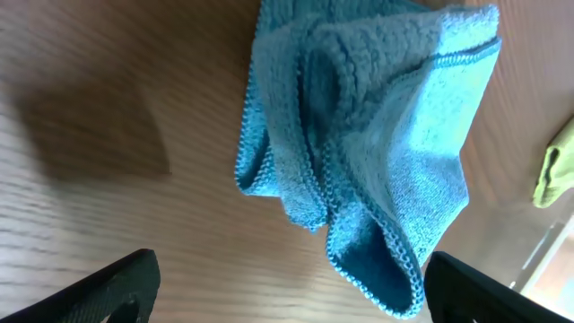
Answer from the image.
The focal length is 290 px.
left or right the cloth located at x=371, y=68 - right
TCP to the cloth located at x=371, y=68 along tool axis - 1.8 cm
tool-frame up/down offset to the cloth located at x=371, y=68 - 5.9 cm up
